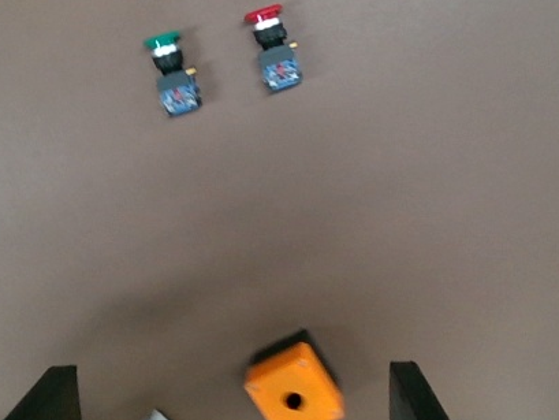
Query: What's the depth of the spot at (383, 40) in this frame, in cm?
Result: Roughly 51.0 cm
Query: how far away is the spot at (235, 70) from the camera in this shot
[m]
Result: Roughly 0.531 m
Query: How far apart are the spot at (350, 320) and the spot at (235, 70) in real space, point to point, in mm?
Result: Roughly 301 mm
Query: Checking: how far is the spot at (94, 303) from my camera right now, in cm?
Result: Roughly 62.2 cm
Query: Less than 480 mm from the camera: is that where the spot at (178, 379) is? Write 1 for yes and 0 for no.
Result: 0
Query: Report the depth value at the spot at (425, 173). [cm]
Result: Roughly 54.5 cm
